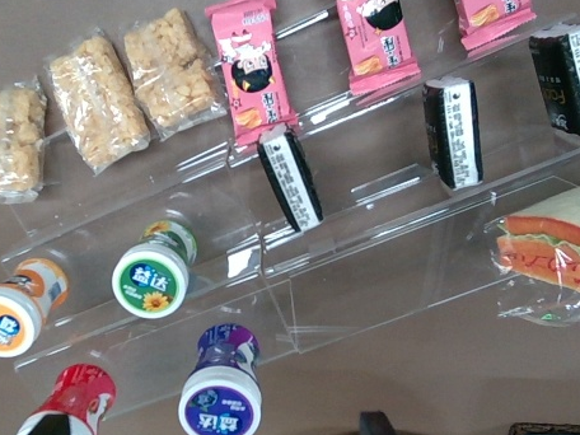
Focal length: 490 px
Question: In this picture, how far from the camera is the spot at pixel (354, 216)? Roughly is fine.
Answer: Roughly 52 centimetres

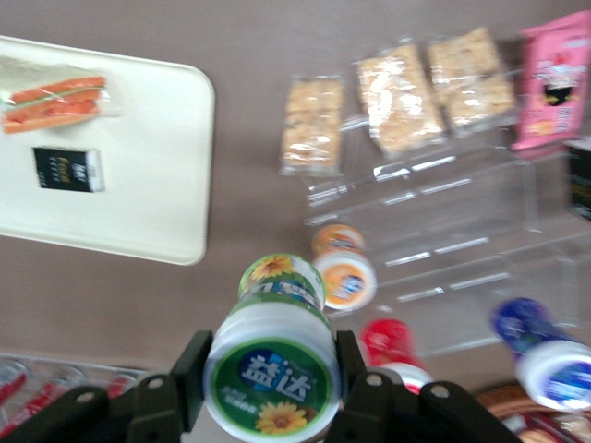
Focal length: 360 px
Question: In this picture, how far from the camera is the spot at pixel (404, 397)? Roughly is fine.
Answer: Roughly 10 centimetres

